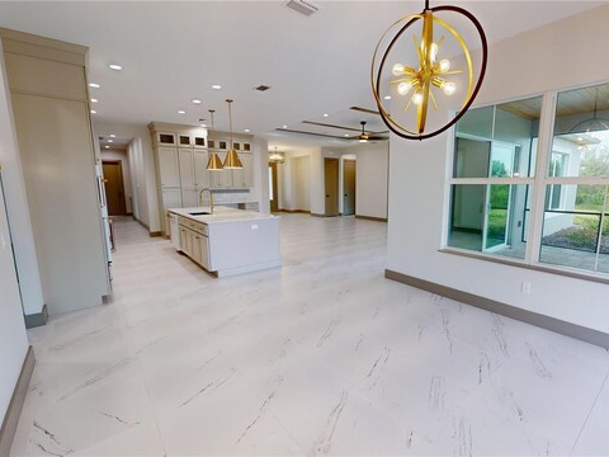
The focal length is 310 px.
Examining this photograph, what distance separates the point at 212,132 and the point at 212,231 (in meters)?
5.35

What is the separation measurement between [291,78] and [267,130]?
168 inches

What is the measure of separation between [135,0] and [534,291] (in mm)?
4370

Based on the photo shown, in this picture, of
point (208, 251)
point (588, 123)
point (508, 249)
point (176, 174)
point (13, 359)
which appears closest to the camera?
point (13, 359)

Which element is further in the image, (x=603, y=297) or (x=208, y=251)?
(x=208, y=251)

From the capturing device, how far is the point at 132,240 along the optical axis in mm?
8182

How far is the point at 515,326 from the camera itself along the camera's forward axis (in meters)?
2.79

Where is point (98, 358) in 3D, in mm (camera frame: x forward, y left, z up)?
(2723, 1666, -1068)

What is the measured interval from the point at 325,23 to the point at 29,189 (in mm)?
3349

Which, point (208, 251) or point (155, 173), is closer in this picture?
point (208, 251)

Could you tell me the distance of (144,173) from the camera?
8395mm

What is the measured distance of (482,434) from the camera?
164cm

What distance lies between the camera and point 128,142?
10287 millimetres

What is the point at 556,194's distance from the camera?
2.78 metres

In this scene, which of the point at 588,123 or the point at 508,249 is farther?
the point at 508,249

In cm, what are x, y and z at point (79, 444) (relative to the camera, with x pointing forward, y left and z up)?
(183, 122, -119)

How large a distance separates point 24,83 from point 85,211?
1.30 meters

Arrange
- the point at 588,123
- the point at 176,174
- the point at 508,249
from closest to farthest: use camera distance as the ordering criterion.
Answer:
the point at 588,123 < the point at 508,249 < the point at 176,174

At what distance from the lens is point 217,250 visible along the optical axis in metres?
4.65

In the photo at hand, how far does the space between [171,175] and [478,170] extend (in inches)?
281

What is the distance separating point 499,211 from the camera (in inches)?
131

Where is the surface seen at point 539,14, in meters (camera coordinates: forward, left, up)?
(2.40, -2.02, 1.84)

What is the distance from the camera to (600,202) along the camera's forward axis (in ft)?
8.57
